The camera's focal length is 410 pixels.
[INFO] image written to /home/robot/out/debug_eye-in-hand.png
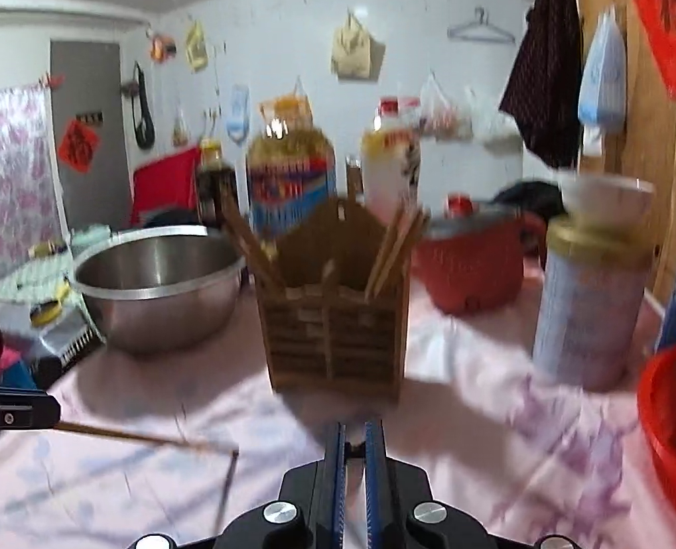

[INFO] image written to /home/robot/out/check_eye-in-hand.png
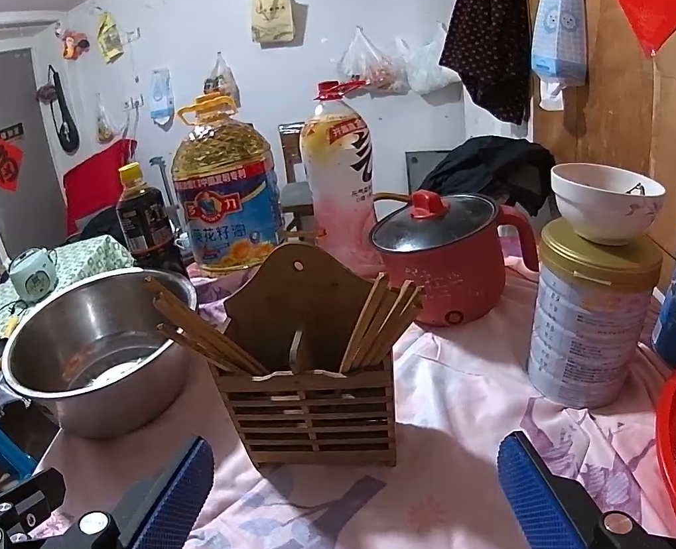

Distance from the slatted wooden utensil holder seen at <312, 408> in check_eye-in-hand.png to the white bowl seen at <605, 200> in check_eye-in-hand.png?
1.0 feet
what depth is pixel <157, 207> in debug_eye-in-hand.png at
9.1 feet
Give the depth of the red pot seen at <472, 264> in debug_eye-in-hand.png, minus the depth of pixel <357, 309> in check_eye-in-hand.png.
0.6 feet
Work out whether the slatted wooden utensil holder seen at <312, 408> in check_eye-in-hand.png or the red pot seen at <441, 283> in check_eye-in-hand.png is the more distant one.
The red pot
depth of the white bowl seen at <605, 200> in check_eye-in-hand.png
0.9 feet
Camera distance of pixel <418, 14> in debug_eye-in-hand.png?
7.3 feet
